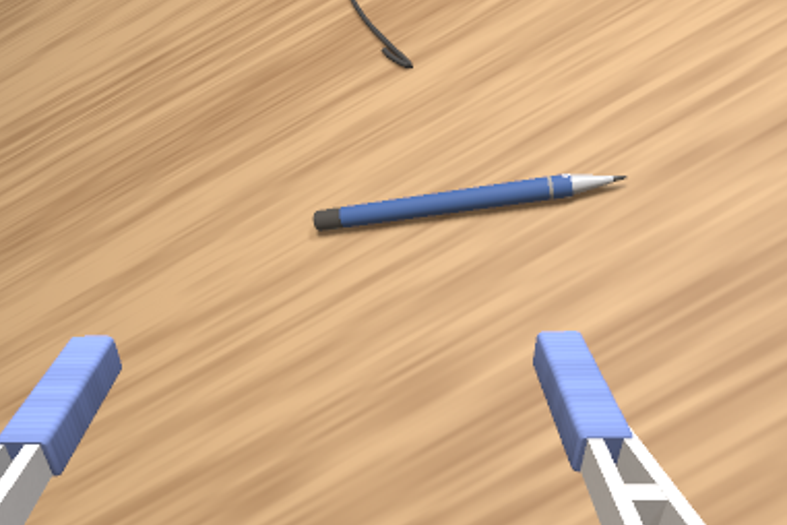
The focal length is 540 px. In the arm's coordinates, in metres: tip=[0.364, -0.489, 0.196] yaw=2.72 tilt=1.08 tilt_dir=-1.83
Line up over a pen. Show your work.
Pen: pixel (459, 201)
Going straight down, the gripper lands at: (432, 442)
Offset right in the picture ≈ 0.019 m
Offset up in the picture ≈ 0.091 m
Picture right, in the arm's axes = (cos(yaw), sin(yaw)) = (cos(2.72), sin(2.72)) = (-0.912, 0.409)
Picture up, in the arm's axes = (-sin(yaw), cos(yaw)) = (-0.409, -0.912)
Move = offset right × picture right + offset up × picture up = 0.019 × (-0.912, 0.409) + 0.091 × (-0.409, -0.912) = (-0.055, -0.075) m
New position = tip + move = (0.364, -0.489) + (-0.055, -0.075) = (0.309, -0.564) m
Length of the move = √((-0.055)² + (-0.075)²) = 0.093 m
Lined up already (within 0.02 m)? 0.093 ≥ 0.02, so no
